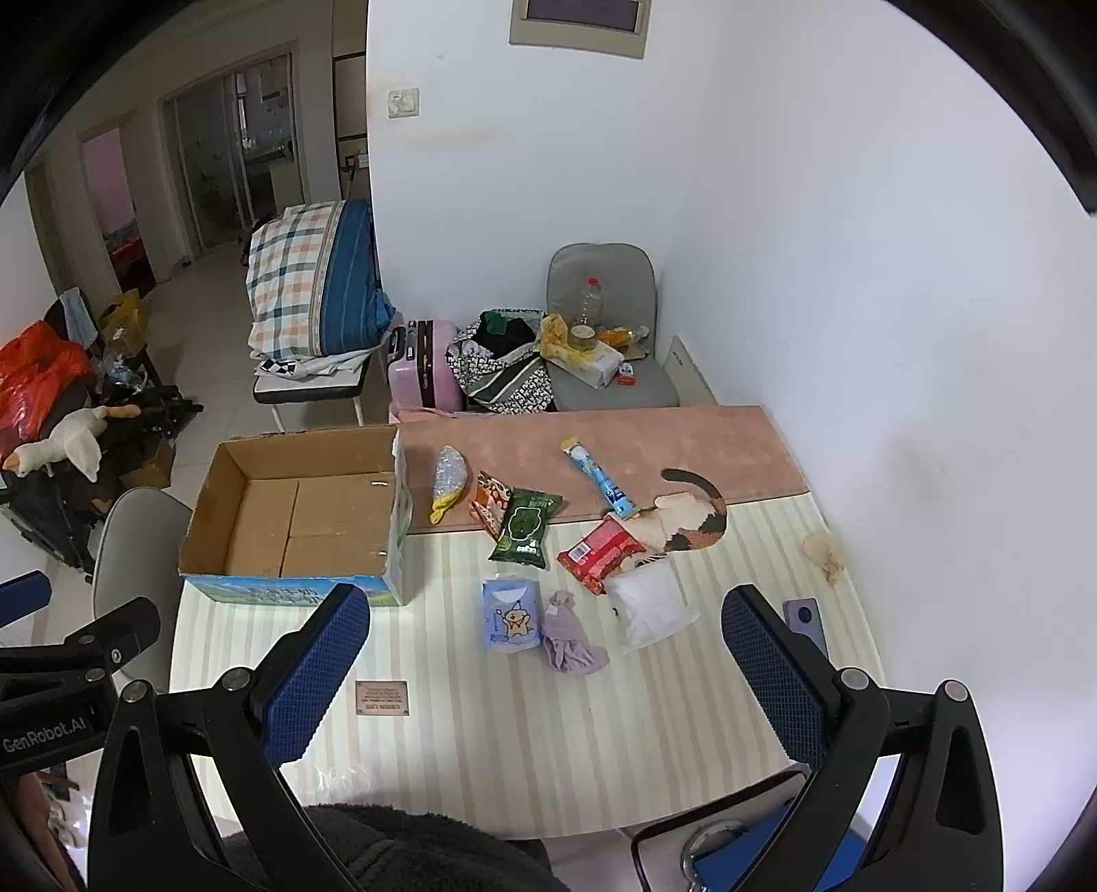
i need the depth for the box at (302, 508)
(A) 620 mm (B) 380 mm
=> A
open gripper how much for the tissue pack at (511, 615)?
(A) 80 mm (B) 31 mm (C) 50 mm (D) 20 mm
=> A
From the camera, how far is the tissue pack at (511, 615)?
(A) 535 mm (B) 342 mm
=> A
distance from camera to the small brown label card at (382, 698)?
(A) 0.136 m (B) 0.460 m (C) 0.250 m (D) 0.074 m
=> B
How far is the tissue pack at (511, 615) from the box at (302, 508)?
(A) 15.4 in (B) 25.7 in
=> A
